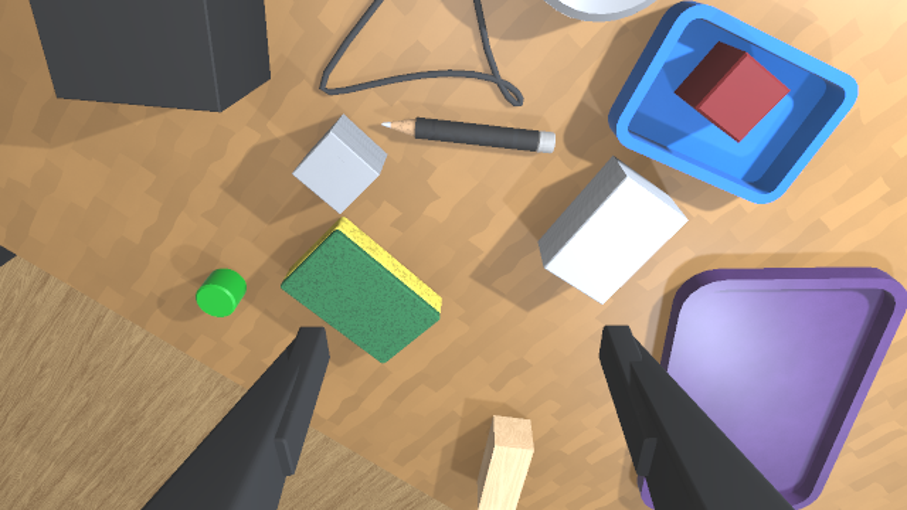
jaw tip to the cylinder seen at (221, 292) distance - 26.7cm
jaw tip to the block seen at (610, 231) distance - 19.6cm
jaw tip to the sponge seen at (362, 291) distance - 21.9cm
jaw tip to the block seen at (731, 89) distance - 21.4cm
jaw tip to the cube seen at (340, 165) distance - 18.4cm
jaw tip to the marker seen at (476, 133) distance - 19.3cm
